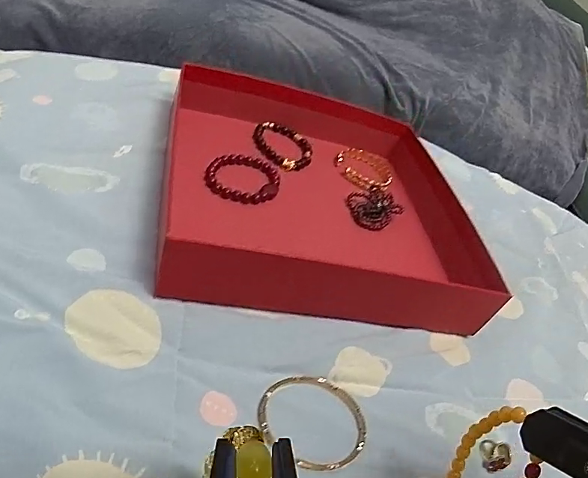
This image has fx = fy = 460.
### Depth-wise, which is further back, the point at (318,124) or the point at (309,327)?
point at (318,124)

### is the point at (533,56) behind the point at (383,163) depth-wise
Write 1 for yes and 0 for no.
1

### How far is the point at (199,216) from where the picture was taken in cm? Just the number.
31.9

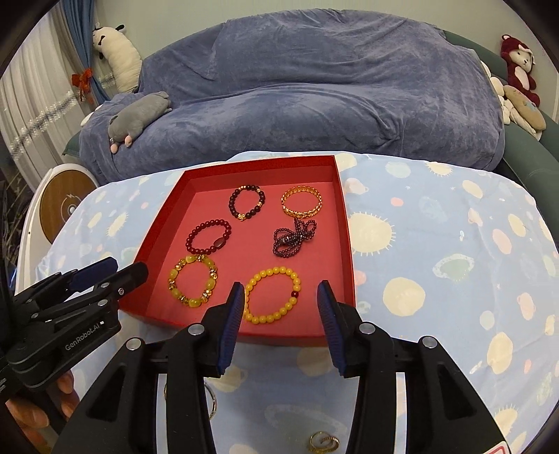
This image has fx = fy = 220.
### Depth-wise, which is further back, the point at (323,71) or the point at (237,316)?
point at (323,71)

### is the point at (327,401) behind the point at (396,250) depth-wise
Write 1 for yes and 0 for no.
0

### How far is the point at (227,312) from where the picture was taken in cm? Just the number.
9.2

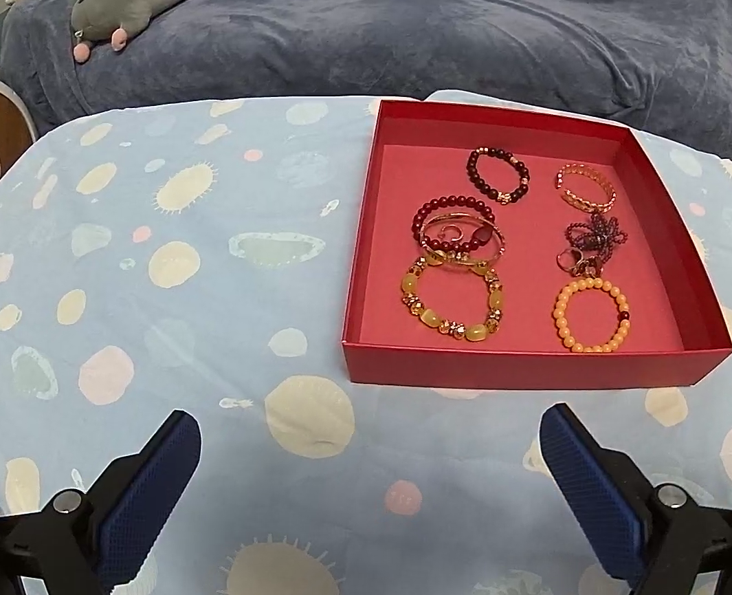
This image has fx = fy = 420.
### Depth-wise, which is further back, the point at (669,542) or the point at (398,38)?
point at (398,38)

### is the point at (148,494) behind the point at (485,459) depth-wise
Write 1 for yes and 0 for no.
0

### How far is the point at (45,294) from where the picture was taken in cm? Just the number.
29.6

